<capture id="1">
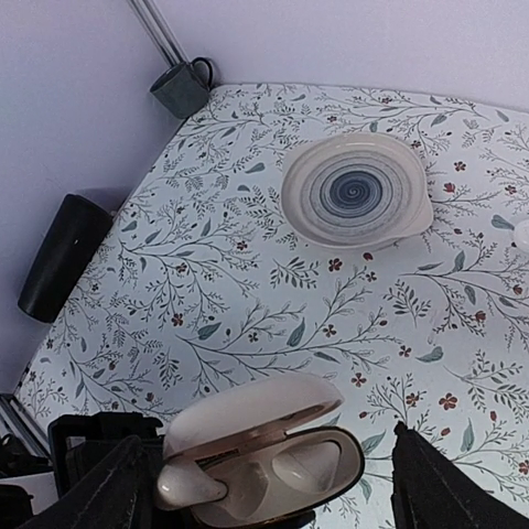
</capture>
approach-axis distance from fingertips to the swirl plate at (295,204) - 398 millimetres.
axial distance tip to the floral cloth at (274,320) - 291 millimetres.
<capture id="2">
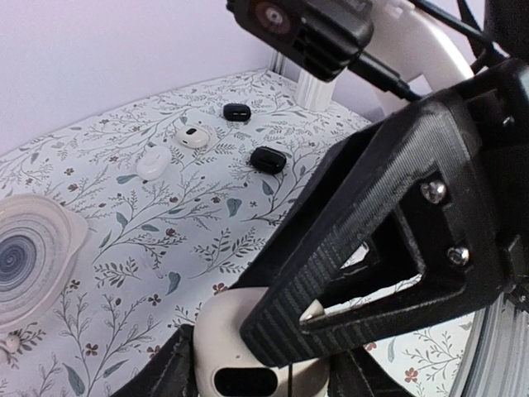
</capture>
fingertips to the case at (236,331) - 25 millimetres.
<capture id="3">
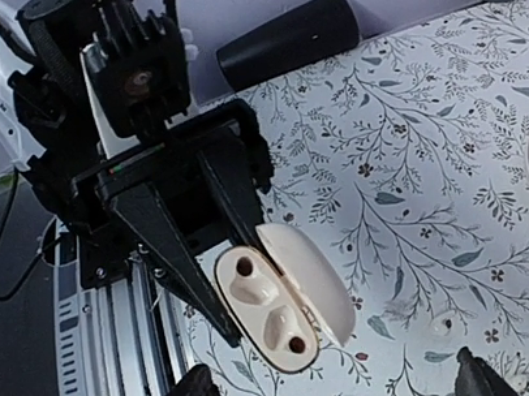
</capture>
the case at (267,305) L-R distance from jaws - Left by 24 millimetres.
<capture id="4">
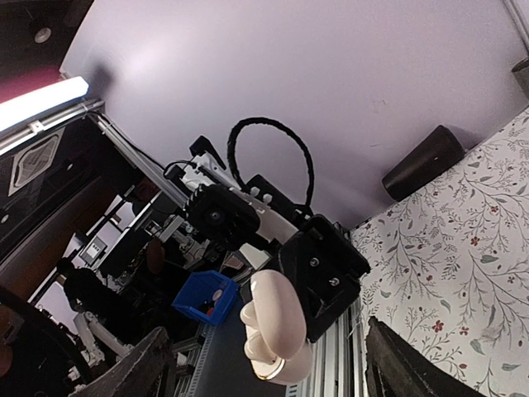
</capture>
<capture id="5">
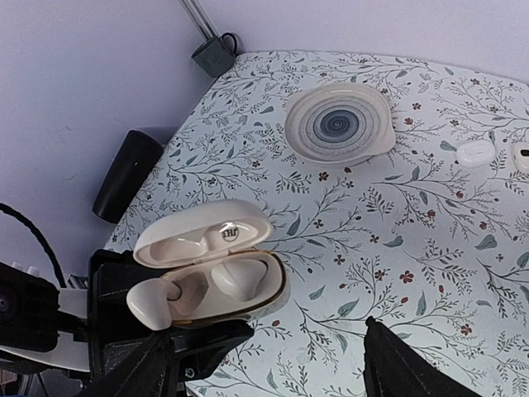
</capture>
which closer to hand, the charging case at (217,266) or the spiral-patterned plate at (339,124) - The charging case.
